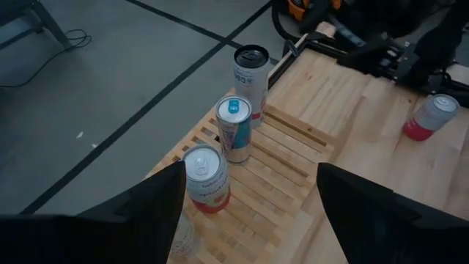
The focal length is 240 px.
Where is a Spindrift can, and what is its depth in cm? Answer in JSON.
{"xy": [251, 55], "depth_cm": 36.4}
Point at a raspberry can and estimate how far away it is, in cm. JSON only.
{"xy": [206, 162], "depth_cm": 30.5}
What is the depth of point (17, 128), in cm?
173.8
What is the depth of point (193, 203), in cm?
37.5
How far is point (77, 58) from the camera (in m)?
2.16
